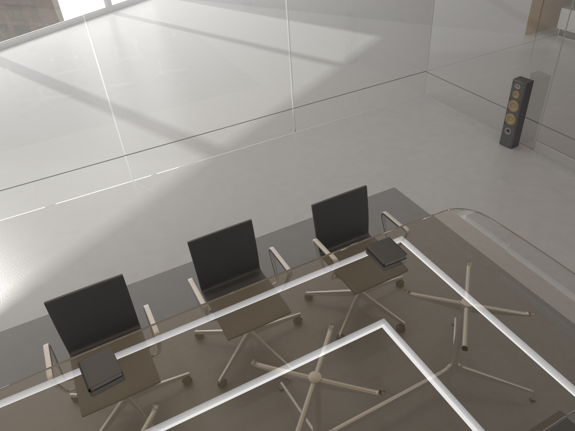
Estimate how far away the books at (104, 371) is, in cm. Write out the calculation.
Edge pixels: (84, 380), (118, 363)
Real span ≈ 18.2 cm
Span in the image = sqrt((118 - 84)^2 + (380 - 363)^2) = 38 px
Focal length ≈ 500 px
Depth = focal length * real span / span in the image = 500 * 18.2 / 38 = 239.5 cm
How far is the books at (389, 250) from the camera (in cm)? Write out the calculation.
Edge pixels: (373, 242), (396, 265)
Real span ≈ 18.6 cm
Span in the image = sqrt((396 - 373)^2 + (265 - 242)^2) = 33 px
Depth = focal length * real span / span in the image = 500 * 18.6 / 33 = 281.8 cm
